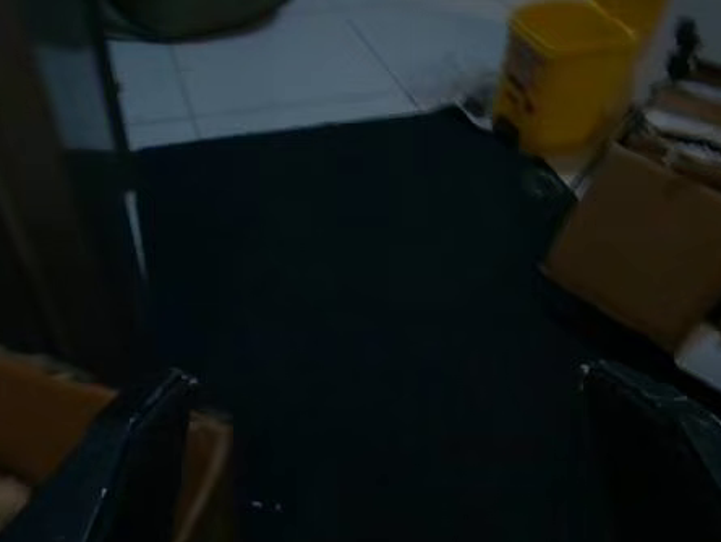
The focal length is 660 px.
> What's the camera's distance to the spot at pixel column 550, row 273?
1.097 m.
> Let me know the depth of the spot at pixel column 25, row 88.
0.469 m.
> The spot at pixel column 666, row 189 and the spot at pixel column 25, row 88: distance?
0.839 m.
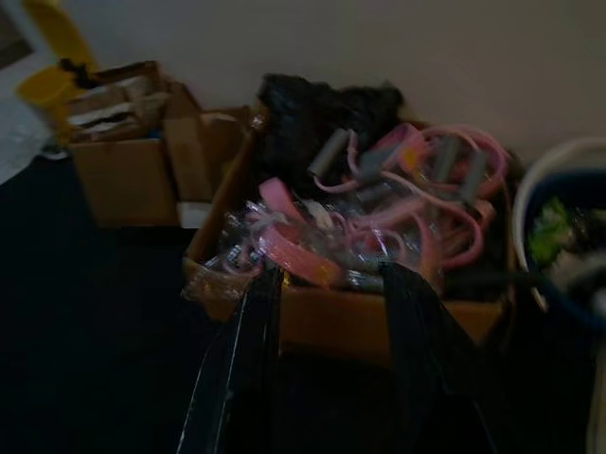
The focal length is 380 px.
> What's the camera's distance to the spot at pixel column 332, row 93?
0.756 m.
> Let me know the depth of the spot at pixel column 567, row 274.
0.575 m.
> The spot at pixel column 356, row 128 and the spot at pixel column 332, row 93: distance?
0.100 m.
